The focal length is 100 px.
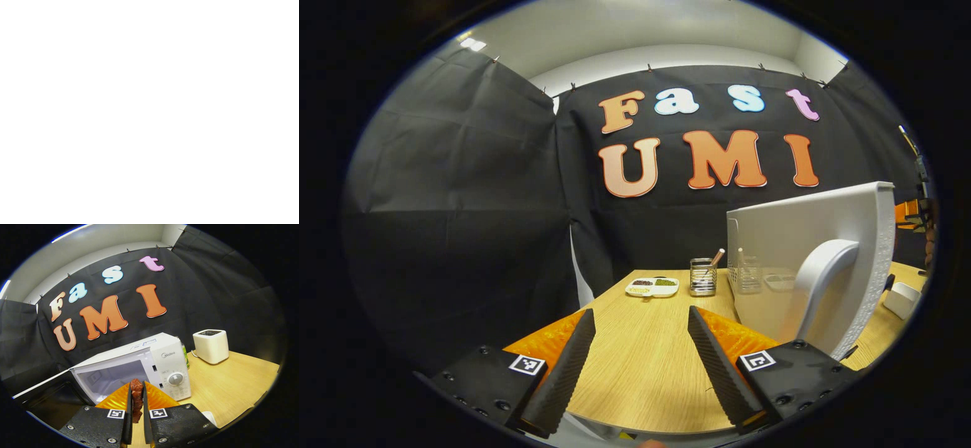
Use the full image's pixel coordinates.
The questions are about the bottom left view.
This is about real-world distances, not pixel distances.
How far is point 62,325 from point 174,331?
95.9 centimetres

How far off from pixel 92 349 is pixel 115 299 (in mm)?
476

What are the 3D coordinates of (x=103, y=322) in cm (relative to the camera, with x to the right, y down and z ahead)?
(-33.2, -11.6, 66.5)

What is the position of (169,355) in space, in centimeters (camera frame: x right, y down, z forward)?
(5.0, 5.2, 23.5)

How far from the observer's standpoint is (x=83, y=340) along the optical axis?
2.169 ft

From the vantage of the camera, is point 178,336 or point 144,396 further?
point 178,336

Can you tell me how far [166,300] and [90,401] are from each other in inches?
31.61

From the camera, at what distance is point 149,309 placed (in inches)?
26.88

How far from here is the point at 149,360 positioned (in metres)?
0.251

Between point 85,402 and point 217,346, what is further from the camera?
point 217,346

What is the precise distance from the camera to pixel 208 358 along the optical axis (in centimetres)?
41.5

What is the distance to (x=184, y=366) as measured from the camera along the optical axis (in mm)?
239

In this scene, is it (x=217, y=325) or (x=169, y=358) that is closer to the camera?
(x=169, y=358)

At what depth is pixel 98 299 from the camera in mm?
651

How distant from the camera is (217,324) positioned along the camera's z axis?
2.297 ft

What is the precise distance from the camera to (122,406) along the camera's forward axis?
2.87 inches

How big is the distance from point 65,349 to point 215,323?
1.337 m

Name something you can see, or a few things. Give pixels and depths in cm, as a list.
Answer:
- food (136, 399): 9.8 cm
